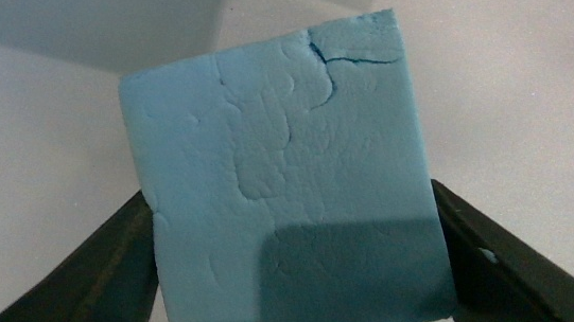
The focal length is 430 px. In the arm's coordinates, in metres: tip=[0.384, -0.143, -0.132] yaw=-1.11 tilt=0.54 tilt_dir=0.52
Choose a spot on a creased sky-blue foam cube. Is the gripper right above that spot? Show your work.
Creased sky-blue foam cube: pixel (284, 161)
Spot straight below the gripper: (289, 192)
Offset right in the image ≈ -0.002 m
Offset up in the image ≈ 0.009 m
Image right, in the arm's axes = (cos(yaw), sin(yaw)) = (cos(-1.11), sin(-1.11)) = (0.445, -0.896)
Image up, in the arm's axes = (-sin(yaw), cos(yaw)) = (0.896, 0.445)
Move = offset right × image right + offset up × image up = -0.002 × (0.445, -0.896) + 0.009 × (0.896, 0.445) = (0.007, 0.006) m
New position = tip + move = (0.384, -0.143) + (0.007, 0.006) = (0.391, -0.137) m
Distance to move = √(0.007² + 0.006²) = 0.009 m
Lined up (within 0.02 m)? 0.009 < 0.02, so yes
